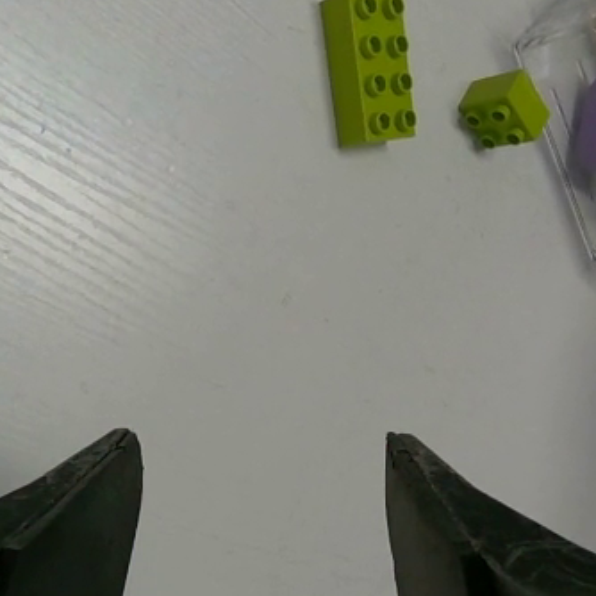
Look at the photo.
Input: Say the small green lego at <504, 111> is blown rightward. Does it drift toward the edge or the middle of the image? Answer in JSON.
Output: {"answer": "the edge"}
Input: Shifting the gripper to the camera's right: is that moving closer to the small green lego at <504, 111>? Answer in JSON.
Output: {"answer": "yes"}
